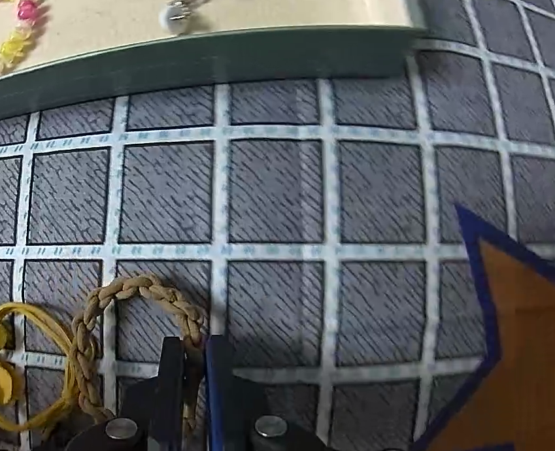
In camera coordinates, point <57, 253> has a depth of 5.6 inches.
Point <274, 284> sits 5.7 inches from the camera.
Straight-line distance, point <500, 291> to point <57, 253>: 7.2 inches.
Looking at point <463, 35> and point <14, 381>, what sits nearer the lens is point <14, 381>.
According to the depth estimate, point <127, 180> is 5.8 inches from the camera.
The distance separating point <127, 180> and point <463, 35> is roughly 6.7 inches.
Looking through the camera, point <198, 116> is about 6.0 inches away.
